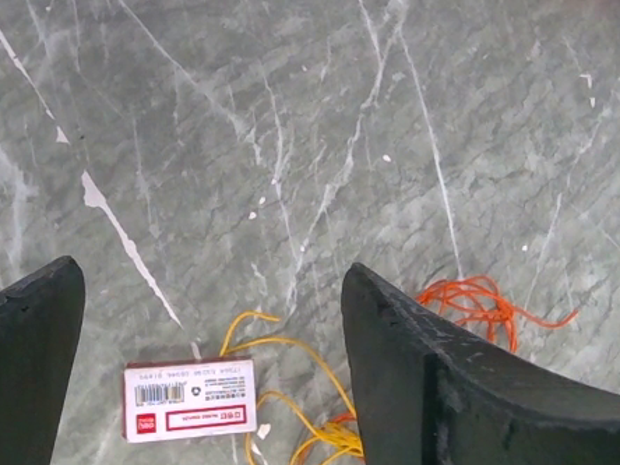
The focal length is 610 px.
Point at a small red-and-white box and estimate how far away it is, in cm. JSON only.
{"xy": [190, 400], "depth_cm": 31.7}
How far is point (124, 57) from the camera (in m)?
0.35
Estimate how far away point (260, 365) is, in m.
0.34
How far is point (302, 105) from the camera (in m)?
0.37
